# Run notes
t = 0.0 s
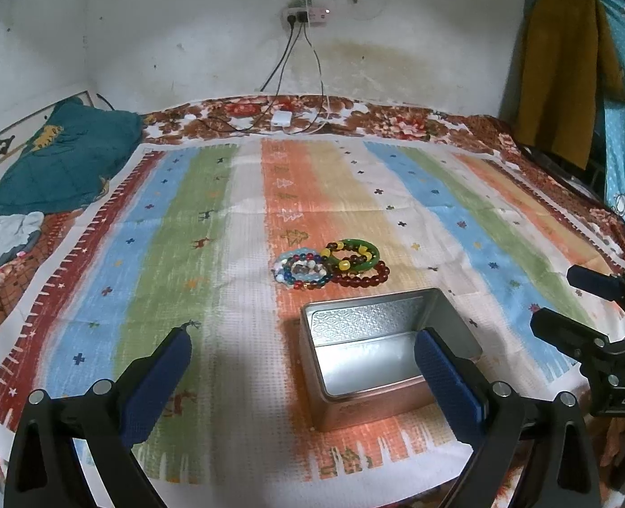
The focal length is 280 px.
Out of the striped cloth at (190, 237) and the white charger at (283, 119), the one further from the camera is the white charger.
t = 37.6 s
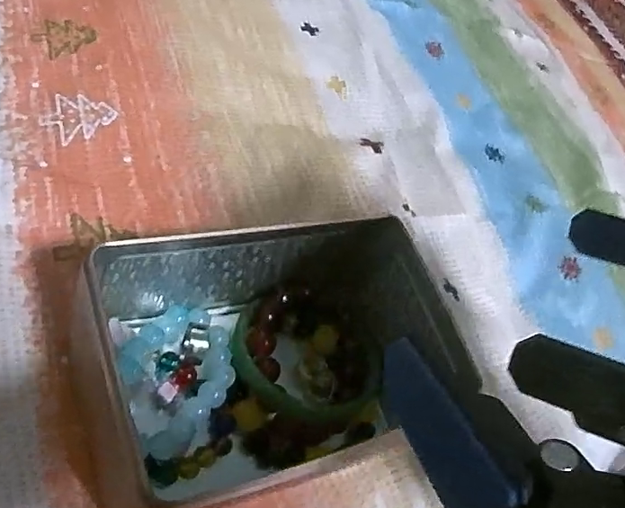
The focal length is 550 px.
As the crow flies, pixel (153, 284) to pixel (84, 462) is 3.1 inches.
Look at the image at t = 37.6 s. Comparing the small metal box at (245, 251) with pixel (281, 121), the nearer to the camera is the small metal box at (245, 251).
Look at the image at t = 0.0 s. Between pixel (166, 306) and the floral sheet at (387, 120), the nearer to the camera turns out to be pixel (166, 306).
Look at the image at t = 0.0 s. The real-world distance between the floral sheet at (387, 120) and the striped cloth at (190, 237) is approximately 35.9 inches.
